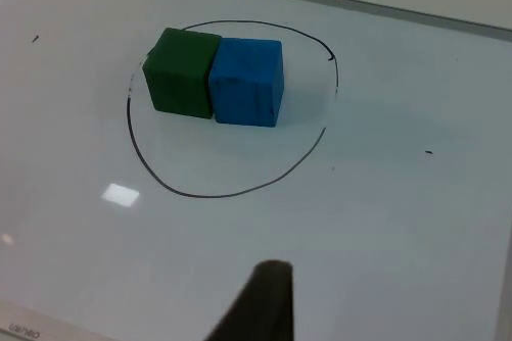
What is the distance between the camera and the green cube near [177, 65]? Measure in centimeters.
47.2 centimeters
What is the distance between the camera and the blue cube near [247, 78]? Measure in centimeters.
46.1 centimeters
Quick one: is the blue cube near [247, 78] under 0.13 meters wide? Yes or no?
yes
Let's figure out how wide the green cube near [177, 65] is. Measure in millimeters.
49 millimeters
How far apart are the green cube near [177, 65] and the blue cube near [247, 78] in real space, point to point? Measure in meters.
0.057 meters
